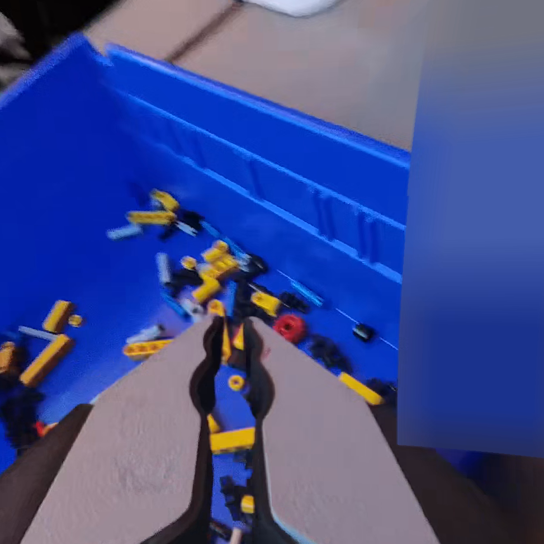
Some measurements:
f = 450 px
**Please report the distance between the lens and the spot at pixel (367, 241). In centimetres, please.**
roughly 18.6 cm

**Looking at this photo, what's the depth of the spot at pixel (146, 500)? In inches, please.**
roughly 2.6 in

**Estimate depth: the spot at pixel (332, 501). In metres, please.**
roughly 0.069 m

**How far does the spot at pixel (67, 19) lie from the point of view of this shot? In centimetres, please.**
roughly 196.7 cm

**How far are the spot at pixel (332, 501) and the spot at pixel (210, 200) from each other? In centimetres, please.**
roughly 22.7 cm

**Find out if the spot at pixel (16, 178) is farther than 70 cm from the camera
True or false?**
false

